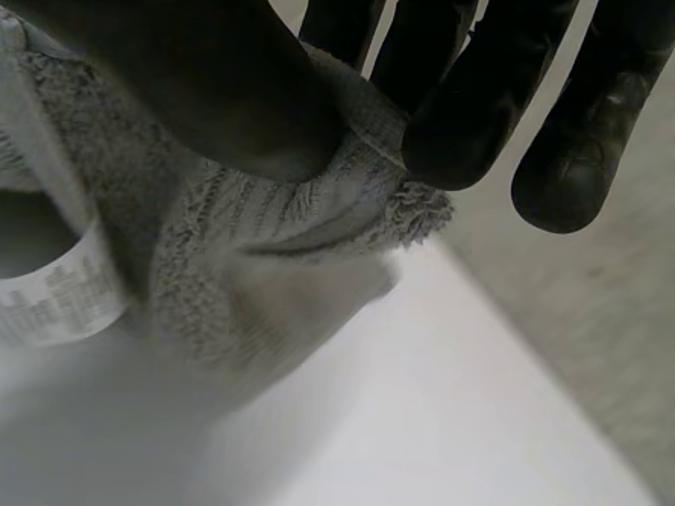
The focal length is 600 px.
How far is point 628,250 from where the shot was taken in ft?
1.848

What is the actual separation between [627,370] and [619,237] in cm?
13.7

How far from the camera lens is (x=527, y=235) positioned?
23.66 inches

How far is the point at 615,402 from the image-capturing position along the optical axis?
1.964 ft

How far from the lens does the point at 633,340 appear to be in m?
0.579

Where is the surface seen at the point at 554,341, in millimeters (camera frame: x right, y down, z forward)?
(226, 92, 613)

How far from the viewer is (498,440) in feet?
1.455

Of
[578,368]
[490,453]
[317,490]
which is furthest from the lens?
[578,368]

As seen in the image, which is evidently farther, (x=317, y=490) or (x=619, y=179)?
(x=619, y=179)

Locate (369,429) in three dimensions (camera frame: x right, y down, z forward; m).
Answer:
(0.019, 0.101, 0.345)

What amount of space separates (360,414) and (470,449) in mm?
106

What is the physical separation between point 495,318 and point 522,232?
9.4cm

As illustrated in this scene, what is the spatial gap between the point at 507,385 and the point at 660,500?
0.783 ft

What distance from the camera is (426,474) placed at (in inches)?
13.89

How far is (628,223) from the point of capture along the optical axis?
1.832 ft

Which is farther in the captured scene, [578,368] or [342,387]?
[578,368]

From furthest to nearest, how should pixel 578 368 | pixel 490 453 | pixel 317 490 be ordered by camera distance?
pixel 578 368, pixel 490 453, pixel 317 490

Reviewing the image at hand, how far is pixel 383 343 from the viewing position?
16.59 inches

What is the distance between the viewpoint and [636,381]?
58.5 centimetres

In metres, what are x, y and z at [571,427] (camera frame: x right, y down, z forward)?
(0.224, 0.168, 0.564)

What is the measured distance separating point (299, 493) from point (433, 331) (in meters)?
0.236

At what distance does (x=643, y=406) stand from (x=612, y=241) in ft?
0.565

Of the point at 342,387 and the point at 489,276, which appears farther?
the point at 489,276
